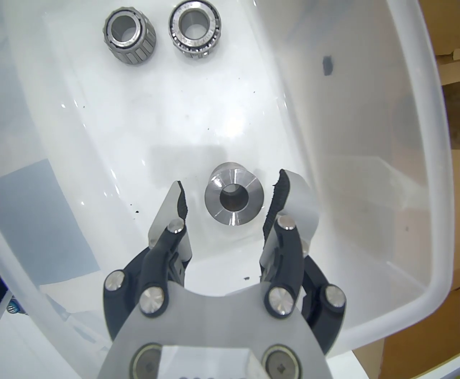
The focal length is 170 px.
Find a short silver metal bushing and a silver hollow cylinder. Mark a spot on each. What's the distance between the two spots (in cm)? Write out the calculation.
Short silver metal bushing: pixel (130, 36), depth: about 12.8 cm
Silver hollow cylinder: pixel (227, 179), depth: about 11.0 cm
Offset across the image: about 13.6 cm
Depth offset = 12.8 - 11.0 = 1.8 cm
Total distance = sqrt(offset across the image^2 + depth offset^2) = sqrt(13.6^2 + 1.8^2) = 13.7 cm
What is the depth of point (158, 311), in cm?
5.4
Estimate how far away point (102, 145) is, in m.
0.150
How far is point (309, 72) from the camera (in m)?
0.107
